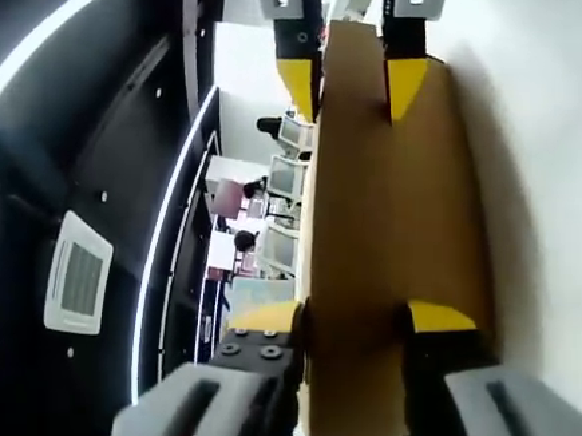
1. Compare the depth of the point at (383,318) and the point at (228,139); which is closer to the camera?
point at (383,318)
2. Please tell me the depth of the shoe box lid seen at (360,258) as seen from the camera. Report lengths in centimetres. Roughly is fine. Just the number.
13
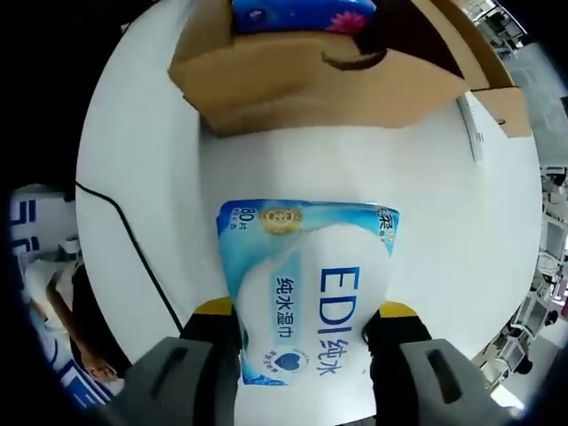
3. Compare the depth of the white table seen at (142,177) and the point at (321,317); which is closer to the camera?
point at (321,317)
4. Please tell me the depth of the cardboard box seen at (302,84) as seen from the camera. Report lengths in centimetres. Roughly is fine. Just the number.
7
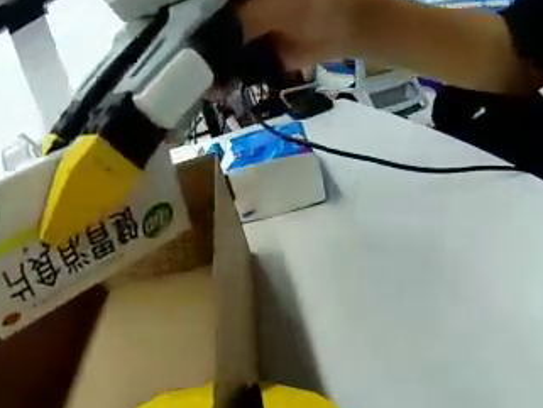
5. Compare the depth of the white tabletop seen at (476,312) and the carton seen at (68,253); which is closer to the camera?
carton
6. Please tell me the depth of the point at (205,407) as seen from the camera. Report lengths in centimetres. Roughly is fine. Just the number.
9
